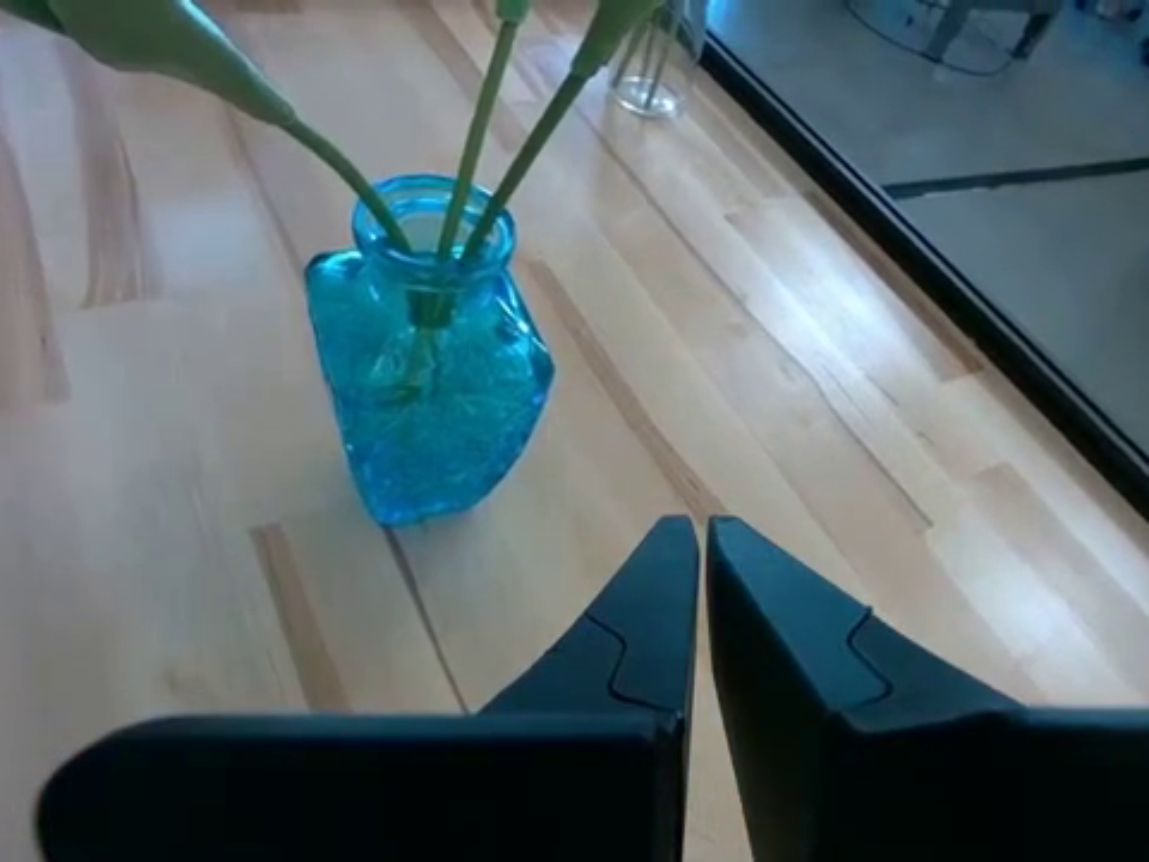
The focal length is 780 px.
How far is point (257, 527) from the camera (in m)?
0.28
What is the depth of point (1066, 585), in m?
0.37
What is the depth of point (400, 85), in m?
0.49
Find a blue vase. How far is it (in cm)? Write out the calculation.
Position in the image: (432, 345)
Edges: (323, 372), (531, 316)
Size in pixels = sqrt((531 - 323)**2 + (372 - 316)**2) = 215 px
Actual size ~ 7.0 cm
Distance from the camera = focal length * actual size / size in pixels = 780 * 7.0 / 215 = 25.4 cm
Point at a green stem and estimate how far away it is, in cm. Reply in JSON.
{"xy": [479, 123], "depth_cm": 22.2}
